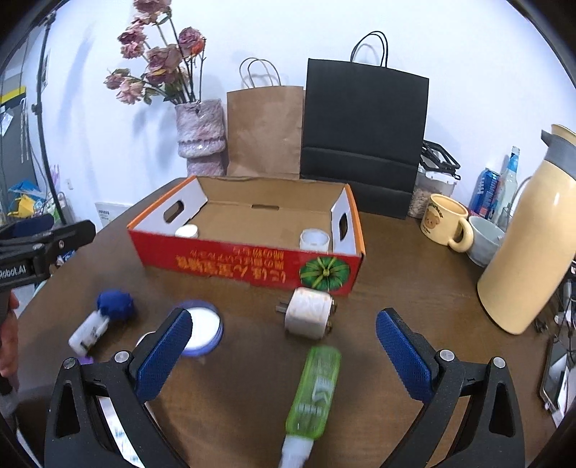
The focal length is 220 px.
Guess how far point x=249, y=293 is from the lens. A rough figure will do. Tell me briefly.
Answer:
The scene depth at point x=249, y=293 is 274 millimetres.
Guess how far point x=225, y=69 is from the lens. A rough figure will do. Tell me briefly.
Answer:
The scene depth at point x=225, y=69 is 445 millimetres.
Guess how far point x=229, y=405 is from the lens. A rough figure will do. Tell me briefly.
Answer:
The scene depth at point x=229, y=405 is 158 millimetres.
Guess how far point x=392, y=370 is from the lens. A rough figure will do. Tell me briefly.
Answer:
The scene depth at point x=392, y=370 is 186 millimetres.
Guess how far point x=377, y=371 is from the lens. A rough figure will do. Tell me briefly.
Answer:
The scene depth at point x=377, y=371 is 186 millimetres.
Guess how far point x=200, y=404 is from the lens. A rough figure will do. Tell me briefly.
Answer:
The scene depth at point x=200, y=404 is 155 millimetres.
